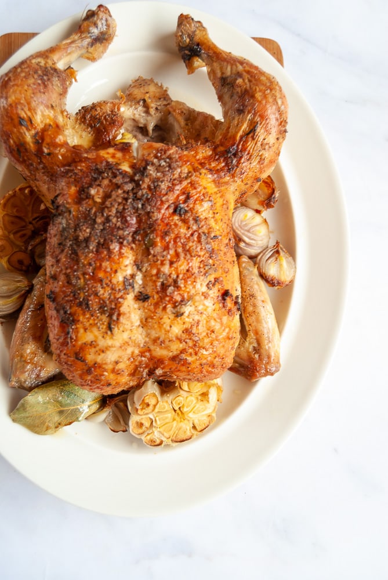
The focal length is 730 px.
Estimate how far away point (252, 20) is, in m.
0.53
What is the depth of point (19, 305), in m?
0.46
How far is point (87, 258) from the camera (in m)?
0.39
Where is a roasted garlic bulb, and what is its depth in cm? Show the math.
Position in the image: (172, 410)
Edge pixels: (129, 420), (220, 398)
Size in the image = √((220 - 129)² + (420 - 398)²) = 94 px
True size ≈ 5.8 cm
Distance from the camera = focal length × true size / size in the image = 730 × 5.8 / 94 = 45.0 cm
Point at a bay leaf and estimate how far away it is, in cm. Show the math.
Position in the image: (55, 407)
Edge pixels: (10, 416), (103, 397)
Size in the image = √((103 - 10)² + (416 - 397)²) = 95 px
True size ≈ 5.9 cm
Distance from the camera = focal length × true size / size in the image = 730 × 5.9 / 95 = 45.3 cm
